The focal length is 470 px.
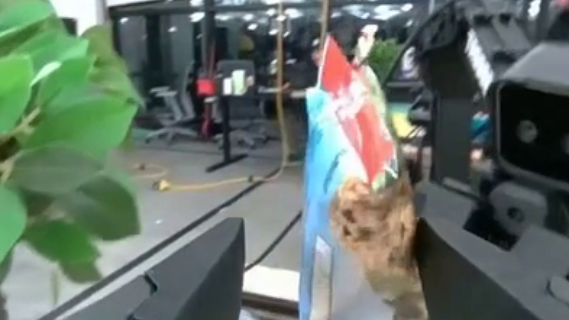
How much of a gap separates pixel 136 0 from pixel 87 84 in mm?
5604

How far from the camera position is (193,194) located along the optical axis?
4064mm

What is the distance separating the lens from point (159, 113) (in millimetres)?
5725

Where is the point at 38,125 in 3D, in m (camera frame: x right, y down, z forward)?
(-0.103, -0.015, 0.197)

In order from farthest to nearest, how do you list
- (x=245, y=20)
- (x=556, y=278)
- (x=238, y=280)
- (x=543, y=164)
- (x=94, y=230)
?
(x=245, y=20), (x=94, y=230), (x=543, y=164), (x=238, y=280), (x=556, y=278)

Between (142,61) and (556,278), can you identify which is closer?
(556,278)

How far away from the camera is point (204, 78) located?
5.25 meters

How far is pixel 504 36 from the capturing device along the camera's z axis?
1.332 feet

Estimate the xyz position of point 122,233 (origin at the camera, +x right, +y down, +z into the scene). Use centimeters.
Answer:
(-7.8, 3.6, 22.7)

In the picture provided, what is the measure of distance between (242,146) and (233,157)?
255 millimetres

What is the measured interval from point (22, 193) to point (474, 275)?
171 millimetres

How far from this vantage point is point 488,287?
74 millimetres

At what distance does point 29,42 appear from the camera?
215mm

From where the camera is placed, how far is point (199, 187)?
423.5cm

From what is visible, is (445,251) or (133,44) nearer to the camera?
(445,251)

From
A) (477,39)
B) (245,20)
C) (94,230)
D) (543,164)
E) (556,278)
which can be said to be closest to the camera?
(556,278)

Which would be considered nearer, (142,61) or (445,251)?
(445,251)

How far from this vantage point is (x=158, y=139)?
6000 mm

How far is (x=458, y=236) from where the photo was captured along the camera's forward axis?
0.09 metres

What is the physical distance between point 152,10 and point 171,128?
4.517ft

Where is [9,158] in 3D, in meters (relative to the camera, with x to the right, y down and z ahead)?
(-0.109, -0.001, 0.185)

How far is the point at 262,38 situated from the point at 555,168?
4.93m

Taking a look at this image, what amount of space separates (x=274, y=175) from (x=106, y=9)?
2.82 metres
